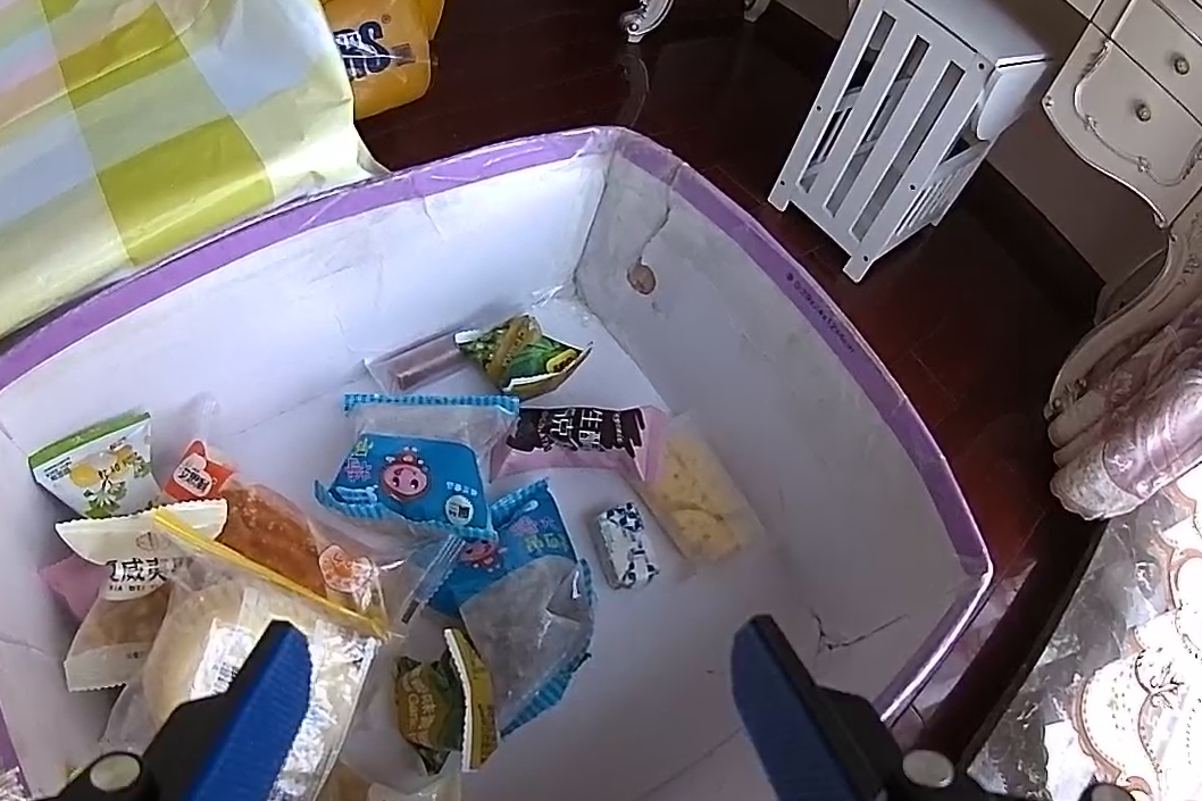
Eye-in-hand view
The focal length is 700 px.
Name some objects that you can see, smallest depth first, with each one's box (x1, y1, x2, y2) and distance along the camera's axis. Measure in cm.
- beige snack packet: [56, 501, 227, 692]; 20.4 cm
- green snack packet: [394, 628, 499, 775]; 24.5 cm
- green snack packet: [28, 411, 159, 518]; 25.5 cm
- blue snack package: [431, 479, 594, 735]; 26.0 cm
- blue snack package: [316, 393, 518, 542]; 27.1 cm
- pink black snack packet: [496, 406, 668, 482]; 30.2 cm
- clear plastic snack bag: [641, 415, 763, 565]; 31.5 cm
- green snack packet: [454, 315, 589, 399]; 32.3 cm

